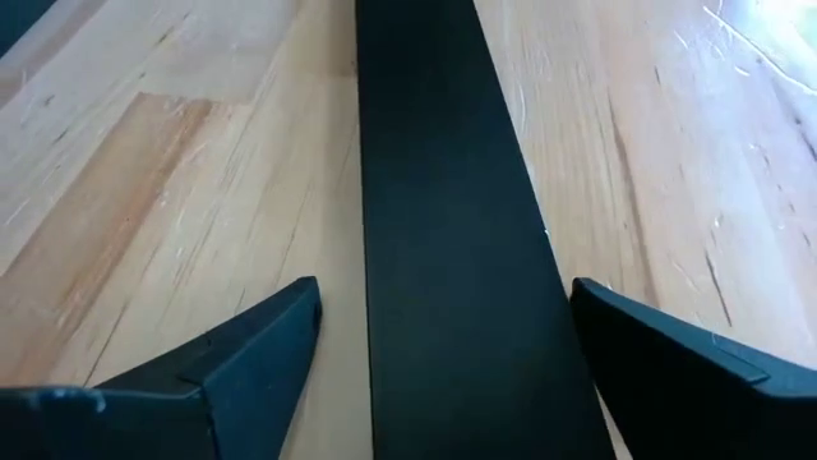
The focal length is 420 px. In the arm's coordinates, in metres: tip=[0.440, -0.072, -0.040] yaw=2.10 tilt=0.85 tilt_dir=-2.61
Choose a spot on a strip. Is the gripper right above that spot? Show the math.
Strip: pixel (446, 230)
Spot straight below the gripper: (450, 300)
Error right in the image ≈ -0.002 m
Error up in the image ≈ 0.014 m
Image right, in the arm's axes = (cos(yaw), sin(yaw)) = (cos(2.10), sin(2.10)) = (-0.505, 0.863)
Image up, in the arm's axes = (-sin(yaw), cos(yaw)) = (-0.863, -0.505)
Move = error right × image right + error up × image up = -0.002 × (-0.505, 0.863) + 0.014 × (-0.863, -0.505) = (-0.011, -0.009) m
Goal = tip + move = (0.440, -0.072) + (-0.011, -0.009) = (0.429, -0.081) m
Length of the move = √((-0.011)² + (-0.009)²) = 0.014 m
Lined up (within 0.02 m)? 0.014 < 0.02, so yes
